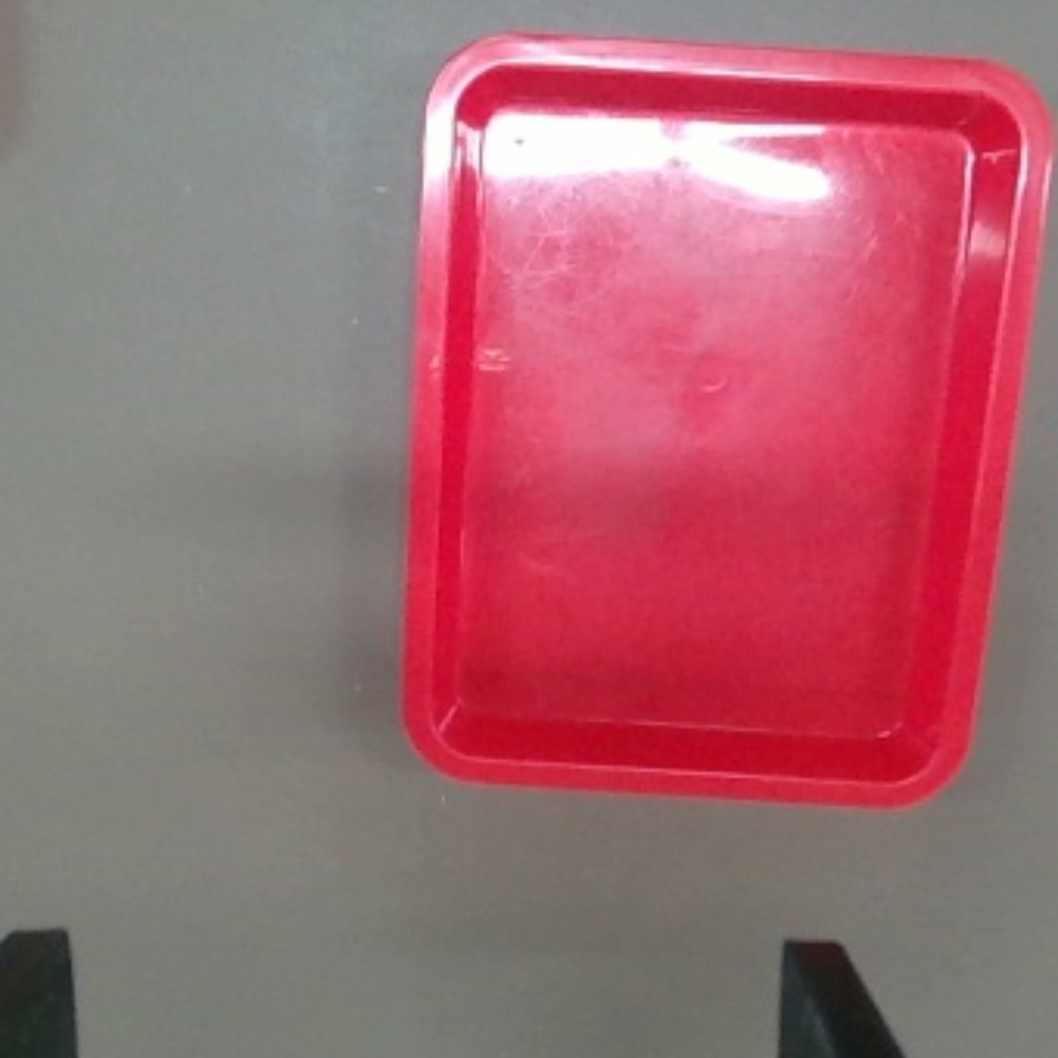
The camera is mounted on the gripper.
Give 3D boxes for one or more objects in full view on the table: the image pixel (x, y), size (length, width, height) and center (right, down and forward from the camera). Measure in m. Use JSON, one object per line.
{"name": "red plastic tray", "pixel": [720, 350], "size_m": [0.326, 0.260, 0.031], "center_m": [0.081, -0.041, 0.543]}

